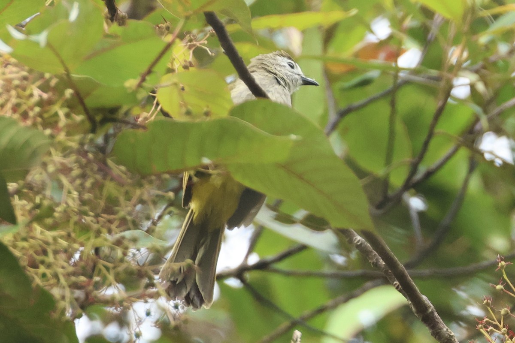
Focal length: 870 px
> How far away does the bird sit from the point where this was shot? Round it.
The depth is 25 inches.
> How far away does the tree branch at x=388, y=90 sit from the point where this was shot? Round it.
The depth is 27 inches.
> How far away does the brown branch at x=391, y=129 sit from the point where this was shot? Round it.
The depth is 26 inches.
